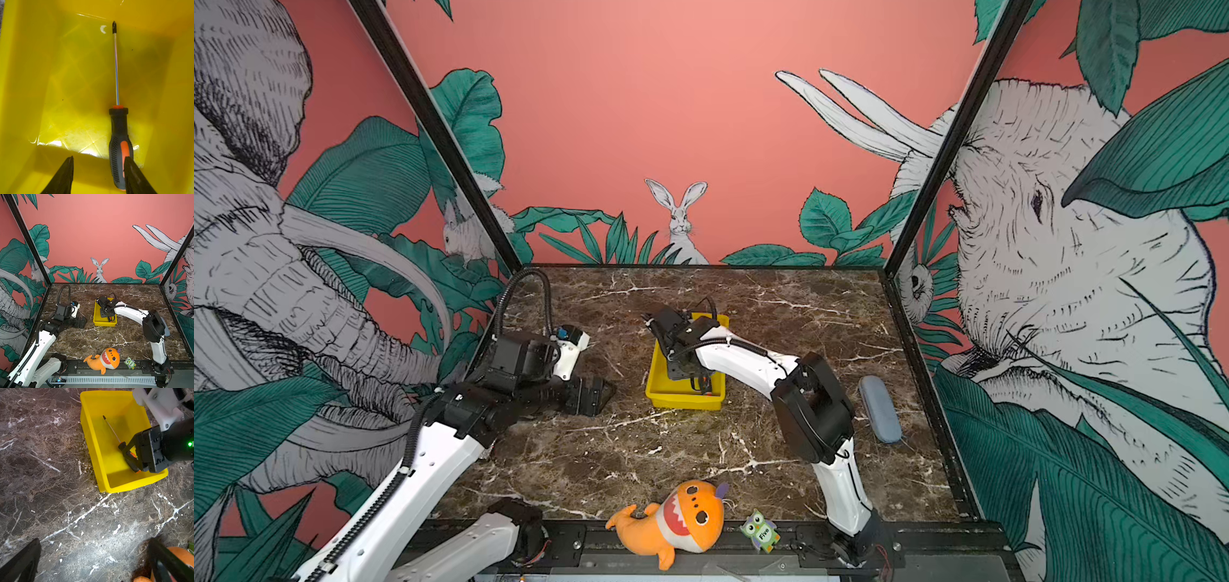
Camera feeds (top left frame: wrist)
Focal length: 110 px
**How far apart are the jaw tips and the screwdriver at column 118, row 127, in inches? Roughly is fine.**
about 2 inches

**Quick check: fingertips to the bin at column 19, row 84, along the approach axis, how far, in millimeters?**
about 27 millimeters

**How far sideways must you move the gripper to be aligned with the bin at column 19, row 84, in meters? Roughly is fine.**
left 0.06 meters

